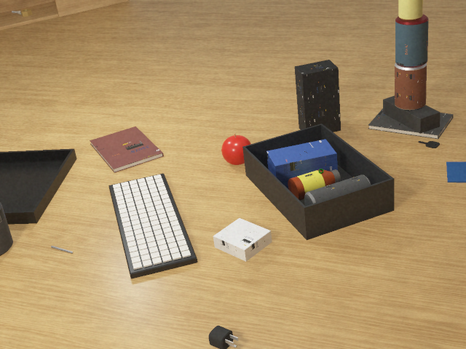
distance the book at (126, 149) to the bottle at (312, 182) (meters): 0.53
the box at (318, 95) camera range (meters): 1.78
depth to the book at (126, 149) (meters): 1.86
the bottle at (312, 182) distance from viewpoint (meters): 1.55
